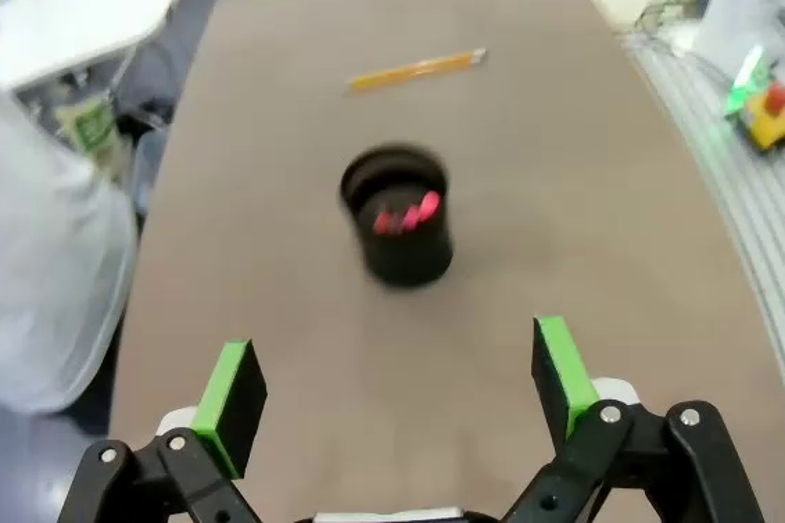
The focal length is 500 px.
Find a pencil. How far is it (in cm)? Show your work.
Pixel: (416, 70)
Edge pixels: (349, 85), (485, 55)
Size in the image = sqrt((485 - 349)^2 + (85 - 55)^2) = 139 px
Real size ≈ 17.1 cm
Depth = focal length * real size / size in the image = 500 * 17.1 / 139 = 61.5 cm
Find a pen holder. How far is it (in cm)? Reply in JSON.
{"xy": [398, 222], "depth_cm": 34.0}
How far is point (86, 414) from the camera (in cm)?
57.3
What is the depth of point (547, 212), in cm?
45.6
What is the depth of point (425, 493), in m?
0.328
